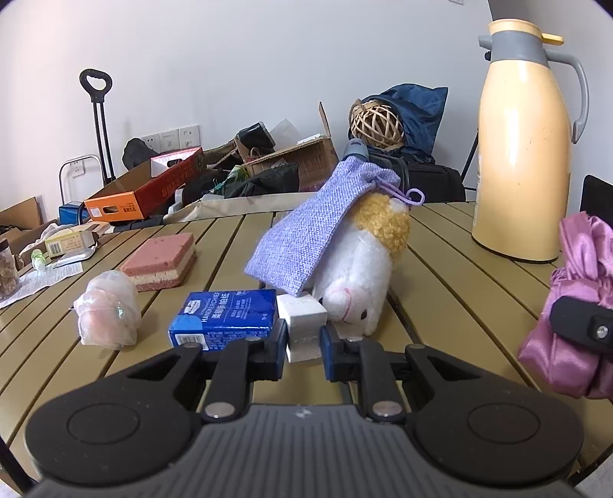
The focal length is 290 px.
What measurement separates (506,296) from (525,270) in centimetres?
8.0

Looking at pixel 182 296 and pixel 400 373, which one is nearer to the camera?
pixel 400 373

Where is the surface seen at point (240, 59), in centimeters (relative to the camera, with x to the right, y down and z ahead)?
(-25.2, -76.6, 90.1)

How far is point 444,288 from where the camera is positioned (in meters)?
0.253

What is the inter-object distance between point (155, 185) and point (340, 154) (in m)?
0.706

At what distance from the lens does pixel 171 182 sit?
0.679m

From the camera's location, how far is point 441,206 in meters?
0.527

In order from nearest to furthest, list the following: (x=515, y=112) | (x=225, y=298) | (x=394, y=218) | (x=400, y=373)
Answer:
(x=400, y=373) → (x=394, y=218) → (x=225, y=298) → (x=515, y=112)

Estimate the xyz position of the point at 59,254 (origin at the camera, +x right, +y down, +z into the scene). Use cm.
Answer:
(-52.1, -0.2, 44.1)

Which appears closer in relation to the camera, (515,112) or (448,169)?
(515,112)

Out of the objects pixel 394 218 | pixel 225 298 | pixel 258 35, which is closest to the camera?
pixel 394 218

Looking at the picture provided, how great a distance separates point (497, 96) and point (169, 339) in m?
0.435

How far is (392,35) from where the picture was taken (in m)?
0.888

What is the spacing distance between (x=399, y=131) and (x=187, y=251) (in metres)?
0.850

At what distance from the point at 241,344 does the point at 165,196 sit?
2.261ft

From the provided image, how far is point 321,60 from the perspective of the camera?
92.6 cm

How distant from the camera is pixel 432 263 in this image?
302mm

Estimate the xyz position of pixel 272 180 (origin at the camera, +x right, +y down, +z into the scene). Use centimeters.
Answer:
(-6.9, -16.2, 59.4)

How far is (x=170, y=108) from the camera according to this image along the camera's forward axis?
37.26 inches

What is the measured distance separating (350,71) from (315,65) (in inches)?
5.48

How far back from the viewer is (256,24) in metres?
0.846

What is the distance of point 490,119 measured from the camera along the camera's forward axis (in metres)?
0.268

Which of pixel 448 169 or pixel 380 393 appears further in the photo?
pixel 448 169
